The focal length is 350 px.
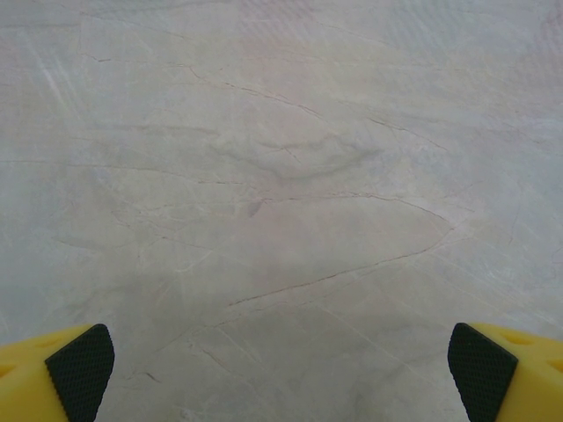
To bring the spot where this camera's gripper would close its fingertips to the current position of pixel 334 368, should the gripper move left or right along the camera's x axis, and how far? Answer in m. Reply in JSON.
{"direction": "right", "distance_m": 0.022}

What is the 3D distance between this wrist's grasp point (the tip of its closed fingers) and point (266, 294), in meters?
0.061

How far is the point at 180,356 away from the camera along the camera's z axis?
137 mm

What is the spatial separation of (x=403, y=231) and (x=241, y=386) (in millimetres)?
106

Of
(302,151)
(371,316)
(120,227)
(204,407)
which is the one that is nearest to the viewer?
(204,407)

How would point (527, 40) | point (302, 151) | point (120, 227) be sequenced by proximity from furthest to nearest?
point (527, 40)
point (302, 151)
point (120, 227)

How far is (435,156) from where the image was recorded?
20.8 centimetres

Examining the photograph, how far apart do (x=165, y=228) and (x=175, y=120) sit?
83 millimetres

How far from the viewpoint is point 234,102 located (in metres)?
0.234

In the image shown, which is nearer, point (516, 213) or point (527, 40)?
point (516, 213)

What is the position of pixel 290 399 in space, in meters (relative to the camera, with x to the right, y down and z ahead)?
(0.005, 0.071, 0.129)

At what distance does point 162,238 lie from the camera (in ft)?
0.555

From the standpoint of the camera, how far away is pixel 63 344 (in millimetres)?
77

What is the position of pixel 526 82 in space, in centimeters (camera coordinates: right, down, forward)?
(18.9, -9.8, 25.8)

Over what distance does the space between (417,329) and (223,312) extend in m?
0.083

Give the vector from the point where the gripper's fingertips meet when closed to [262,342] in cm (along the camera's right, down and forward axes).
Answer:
(-0.7, 1.8, 4.9)

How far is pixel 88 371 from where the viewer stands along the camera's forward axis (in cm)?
8.3

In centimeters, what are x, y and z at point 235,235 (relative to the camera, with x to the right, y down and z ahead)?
(-2.0, 1.1, 17.1)

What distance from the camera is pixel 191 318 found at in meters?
0.146

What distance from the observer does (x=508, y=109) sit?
0.237 metres

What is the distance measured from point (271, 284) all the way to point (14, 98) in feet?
0.719

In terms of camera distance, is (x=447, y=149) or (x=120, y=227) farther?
(x=447, y=149)

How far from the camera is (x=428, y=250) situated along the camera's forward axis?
0.170 metres

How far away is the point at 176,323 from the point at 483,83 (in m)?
0.266

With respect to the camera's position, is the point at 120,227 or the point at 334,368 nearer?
the point at 334,368

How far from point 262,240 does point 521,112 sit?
0.675 feet

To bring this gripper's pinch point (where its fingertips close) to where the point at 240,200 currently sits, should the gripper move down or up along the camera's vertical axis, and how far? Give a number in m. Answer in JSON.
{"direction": "up", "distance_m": 0.041}
